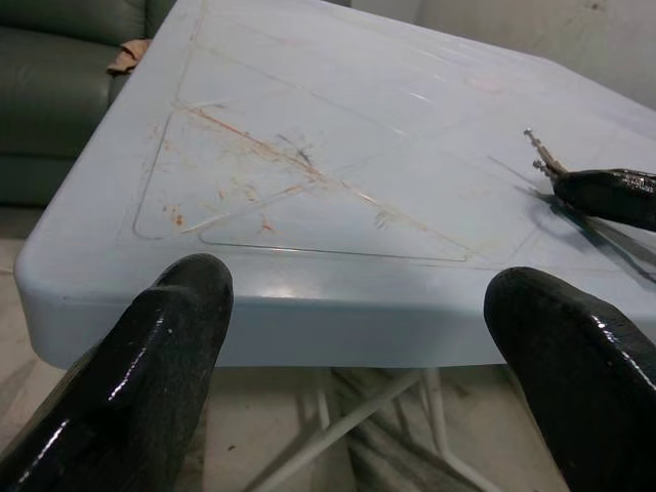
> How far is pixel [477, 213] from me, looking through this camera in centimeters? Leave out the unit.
26.0
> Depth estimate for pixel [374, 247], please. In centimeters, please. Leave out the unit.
20.7
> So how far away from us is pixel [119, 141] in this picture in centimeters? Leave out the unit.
22.7
